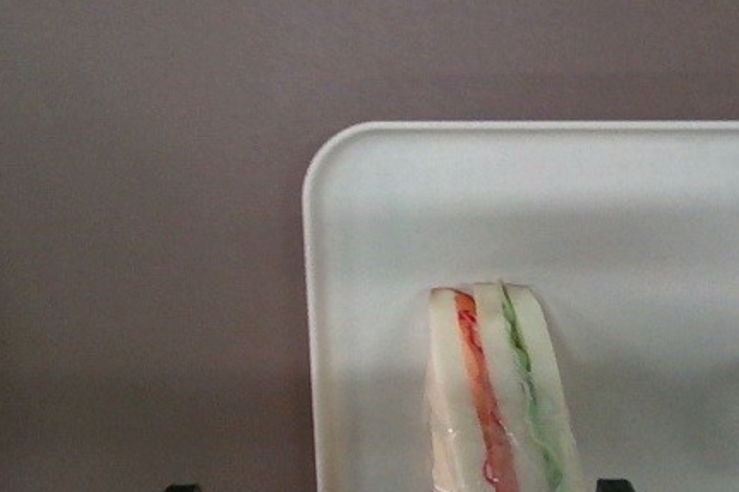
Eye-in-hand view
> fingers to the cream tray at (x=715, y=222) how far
Something like 7.5 inches.
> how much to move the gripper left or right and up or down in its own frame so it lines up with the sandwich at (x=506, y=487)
Move 1.4 inches right and 1.9 inches down.
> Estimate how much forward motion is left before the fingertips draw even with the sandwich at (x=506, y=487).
It's 2.8 inches.
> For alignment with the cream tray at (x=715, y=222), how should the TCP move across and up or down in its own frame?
You'd move 5.1 inches right and 1.7 inches up.
